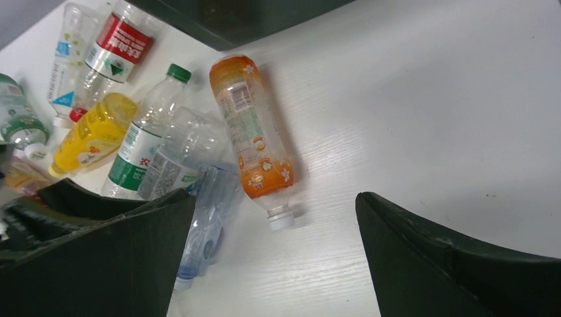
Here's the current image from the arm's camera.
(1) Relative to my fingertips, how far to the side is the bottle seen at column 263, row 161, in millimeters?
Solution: Left 15 mm
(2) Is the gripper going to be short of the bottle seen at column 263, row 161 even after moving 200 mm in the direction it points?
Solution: No
